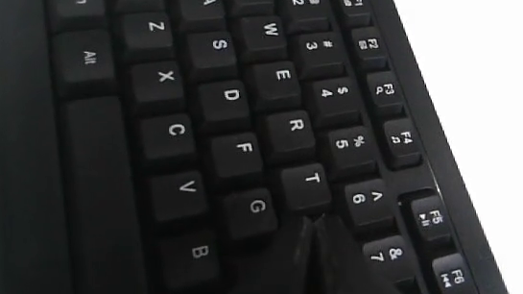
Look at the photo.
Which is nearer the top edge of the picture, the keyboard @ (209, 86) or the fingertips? the keyboard @ (209, 86)
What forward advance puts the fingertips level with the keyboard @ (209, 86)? 1.9 in
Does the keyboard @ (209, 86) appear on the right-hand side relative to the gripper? no
